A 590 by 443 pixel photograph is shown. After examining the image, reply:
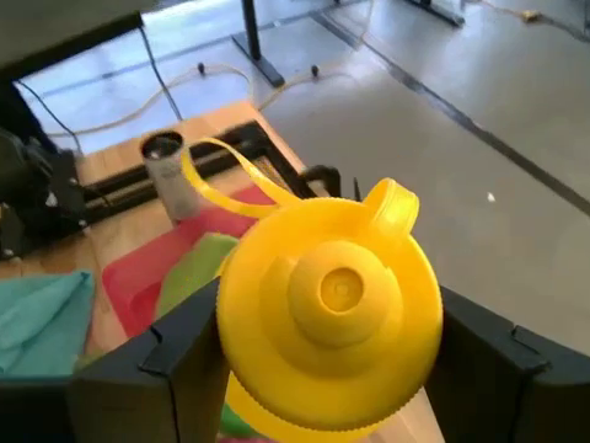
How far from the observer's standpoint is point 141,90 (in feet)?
8.14

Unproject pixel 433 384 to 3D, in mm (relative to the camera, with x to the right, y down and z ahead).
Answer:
(31, 36, 88)

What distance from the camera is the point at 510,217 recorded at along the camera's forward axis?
5.366ft

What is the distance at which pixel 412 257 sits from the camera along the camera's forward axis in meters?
0.08

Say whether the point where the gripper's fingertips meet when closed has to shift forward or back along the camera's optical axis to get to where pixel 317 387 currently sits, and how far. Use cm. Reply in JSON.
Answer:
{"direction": "back", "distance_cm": 3.5}

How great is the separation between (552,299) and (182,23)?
3.05m

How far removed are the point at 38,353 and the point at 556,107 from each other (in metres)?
2.43

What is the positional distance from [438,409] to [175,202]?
47.7 cm

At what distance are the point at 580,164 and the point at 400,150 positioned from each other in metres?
0.79

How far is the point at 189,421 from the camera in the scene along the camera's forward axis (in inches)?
2.68

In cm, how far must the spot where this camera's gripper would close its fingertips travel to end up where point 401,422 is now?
36.5

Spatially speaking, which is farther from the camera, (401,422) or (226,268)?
(401,422)

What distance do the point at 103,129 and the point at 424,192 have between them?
1.76m

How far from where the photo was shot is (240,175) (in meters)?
0.66

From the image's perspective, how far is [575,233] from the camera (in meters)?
1.56

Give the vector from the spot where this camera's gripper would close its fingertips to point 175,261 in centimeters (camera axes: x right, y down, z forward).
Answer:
(-16.7, 3.4, 41.5)

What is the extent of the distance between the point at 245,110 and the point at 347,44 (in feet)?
7.28

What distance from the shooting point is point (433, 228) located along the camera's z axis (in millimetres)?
1640

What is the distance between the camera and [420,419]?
40.7 centimetres

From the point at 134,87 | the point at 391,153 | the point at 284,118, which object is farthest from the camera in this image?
the point at 134,87

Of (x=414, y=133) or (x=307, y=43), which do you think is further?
(x=307, y=43)

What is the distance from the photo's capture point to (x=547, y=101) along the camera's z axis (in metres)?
2.12

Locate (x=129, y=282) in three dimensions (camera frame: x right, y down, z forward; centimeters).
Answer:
(-20.9, 7.7, 49.9)

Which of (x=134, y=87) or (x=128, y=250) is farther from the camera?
(x=134, y=87)

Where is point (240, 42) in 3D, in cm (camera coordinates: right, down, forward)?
(-39.1, -127.7, 283.1)

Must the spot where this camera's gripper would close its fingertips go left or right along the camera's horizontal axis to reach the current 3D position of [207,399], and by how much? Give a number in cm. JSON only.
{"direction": "left", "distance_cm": 2.5}

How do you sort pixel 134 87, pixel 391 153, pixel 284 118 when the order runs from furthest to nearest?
pixel 134 87, pixel 284 118, pixel 391 153
